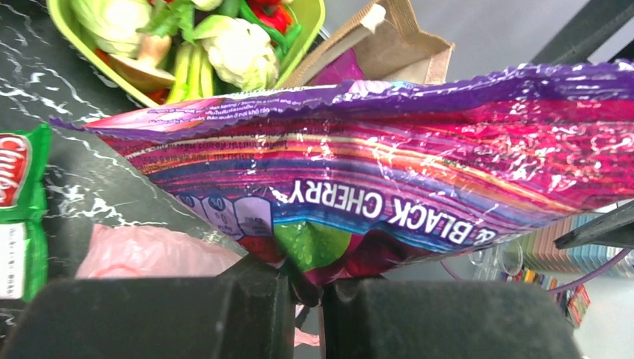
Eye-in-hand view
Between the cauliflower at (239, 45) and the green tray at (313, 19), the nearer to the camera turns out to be the cauliflower.
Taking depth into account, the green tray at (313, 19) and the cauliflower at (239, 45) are 192 mm apart.
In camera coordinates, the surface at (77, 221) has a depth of 413 mm.
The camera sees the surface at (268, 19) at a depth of 509 mm.
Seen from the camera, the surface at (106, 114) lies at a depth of 444 mm.
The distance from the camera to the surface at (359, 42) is 461 mm.
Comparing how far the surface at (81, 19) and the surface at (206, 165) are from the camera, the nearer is the surface at (206, 165).
